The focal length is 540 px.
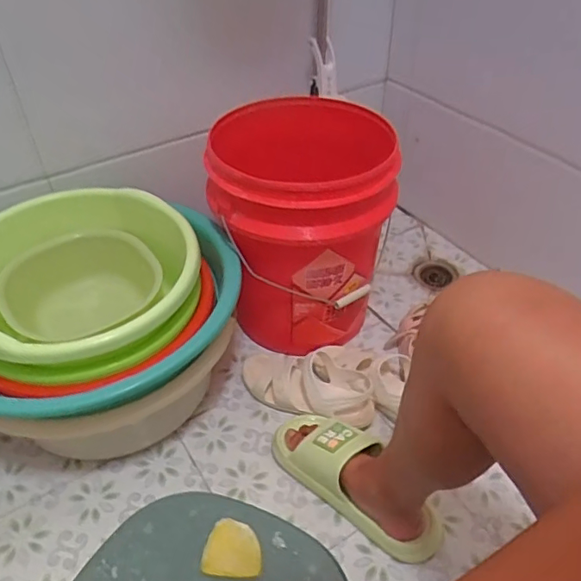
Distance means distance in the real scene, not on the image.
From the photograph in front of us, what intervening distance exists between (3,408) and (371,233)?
22.46 inches

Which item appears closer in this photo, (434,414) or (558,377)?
(558,377)

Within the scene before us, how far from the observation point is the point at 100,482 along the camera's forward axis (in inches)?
33.12

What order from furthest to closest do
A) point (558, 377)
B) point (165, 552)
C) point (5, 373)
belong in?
1. point (5, 373)
2. point (165, 552)
3. point (558, 377)

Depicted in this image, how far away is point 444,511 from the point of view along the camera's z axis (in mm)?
797

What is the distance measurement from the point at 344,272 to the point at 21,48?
2.057 ft

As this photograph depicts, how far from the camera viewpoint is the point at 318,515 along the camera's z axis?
793mm

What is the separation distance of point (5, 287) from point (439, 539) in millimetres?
742

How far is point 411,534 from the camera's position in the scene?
2.385 ft

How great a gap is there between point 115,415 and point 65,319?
256 mm

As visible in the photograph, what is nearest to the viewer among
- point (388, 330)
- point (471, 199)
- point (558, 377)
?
point (558, 377)

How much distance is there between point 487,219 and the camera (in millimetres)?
1279

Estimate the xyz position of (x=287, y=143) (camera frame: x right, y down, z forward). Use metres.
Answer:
(-0.006, -0.278, 1.010)

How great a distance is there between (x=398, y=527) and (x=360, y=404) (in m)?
0.212

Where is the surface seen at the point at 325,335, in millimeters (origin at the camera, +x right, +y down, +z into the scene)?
(66, 85, 1007)

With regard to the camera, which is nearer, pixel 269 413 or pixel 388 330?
pixel 269 413

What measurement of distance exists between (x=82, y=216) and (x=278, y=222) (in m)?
0.349

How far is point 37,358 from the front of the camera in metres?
0.688

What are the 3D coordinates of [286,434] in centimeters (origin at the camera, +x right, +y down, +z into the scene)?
(-0.6, 23.0, 85.7)

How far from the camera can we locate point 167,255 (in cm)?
96.8

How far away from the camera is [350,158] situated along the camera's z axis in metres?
1.024

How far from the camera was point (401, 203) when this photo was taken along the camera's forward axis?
139.0 centimetres

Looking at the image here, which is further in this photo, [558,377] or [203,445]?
[203,445]
